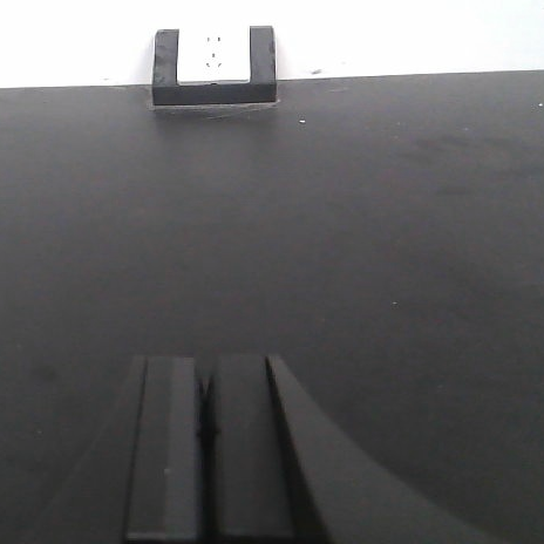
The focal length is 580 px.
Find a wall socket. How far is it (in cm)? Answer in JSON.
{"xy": [211, 54], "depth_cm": 70.2}
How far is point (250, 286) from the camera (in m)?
0.387
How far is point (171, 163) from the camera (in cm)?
56.6
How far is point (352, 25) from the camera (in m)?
0.730
